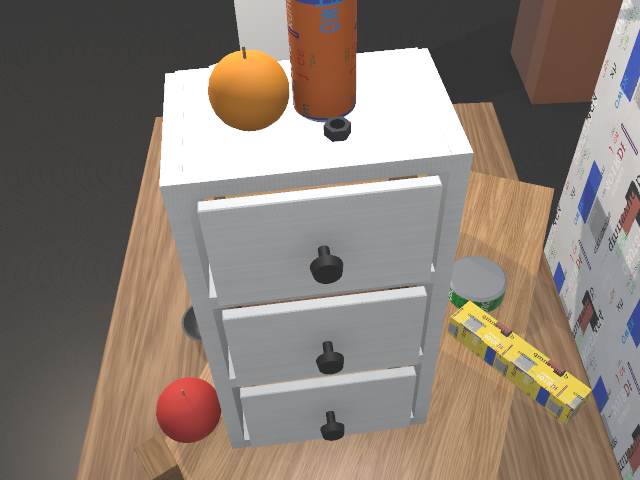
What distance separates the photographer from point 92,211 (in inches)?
96.26

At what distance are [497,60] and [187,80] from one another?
2.678 metres

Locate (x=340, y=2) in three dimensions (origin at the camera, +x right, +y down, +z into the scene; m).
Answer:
(0.015, -0.169, 0.479)

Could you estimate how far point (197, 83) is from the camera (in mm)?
601

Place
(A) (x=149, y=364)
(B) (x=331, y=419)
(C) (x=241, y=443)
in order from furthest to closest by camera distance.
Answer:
(A) (x=149, y=364) > (C) (x=241, y=443) > (B) (x=331, y=419)

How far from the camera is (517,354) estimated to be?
2.829ft

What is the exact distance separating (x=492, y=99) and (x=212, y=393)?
2.325 m

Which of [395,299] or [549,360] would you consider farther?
[549,360]

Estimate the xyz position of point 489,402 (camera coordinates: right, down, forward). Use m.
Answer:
(0.216, 0.207, 0.860)

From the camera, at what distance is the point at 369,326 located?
2.152ft

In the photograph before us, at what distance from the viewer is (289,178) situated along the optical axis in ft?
1.706

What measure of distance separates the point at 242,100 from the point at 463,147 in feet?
0.575

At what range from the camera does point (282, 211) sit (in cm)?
52.8

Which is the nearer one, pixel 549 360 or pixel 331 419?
pixel 331 419

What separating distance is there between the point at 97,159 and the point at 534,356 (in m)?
2.172

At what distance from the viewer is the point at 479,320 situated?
90.0 cm

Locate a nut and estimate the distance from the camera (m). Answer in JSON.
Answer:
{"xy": [337, 128], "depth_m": 0.549}

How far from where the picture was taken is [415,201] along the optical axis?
53.9 centimetres

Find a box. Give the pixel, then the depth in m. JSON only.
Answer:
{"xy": [519, 362], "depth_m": 0.854}
